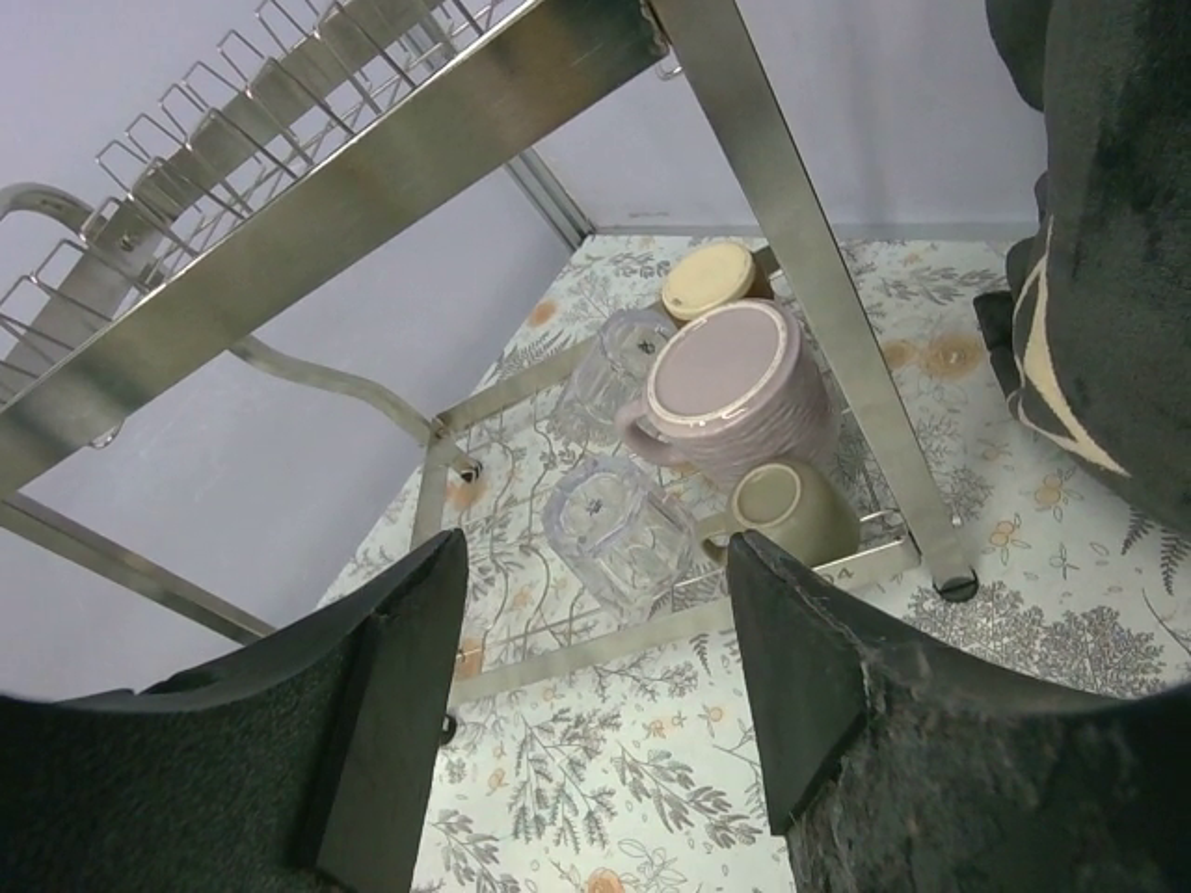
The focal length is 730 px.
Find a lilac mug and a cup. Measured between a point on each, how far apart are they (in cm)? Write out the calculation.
Lilac mug: pixel (734, 399), depth ≈ 39.6 cm
Cup: pixel (784, 501), depth ≈ 38.1 cm
Difference across the image ≈ 5.9 cm
Depth difference = 39.6 - 38.1 = 1.5 cm
Total distance = √(difference across the image² + depth difference²) = √(5.9² + 1.5²) = 6.1 cm
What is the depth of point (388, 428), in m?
0.81
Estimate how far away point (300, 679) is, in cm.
7.4
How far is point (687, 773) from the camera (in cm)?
43.7
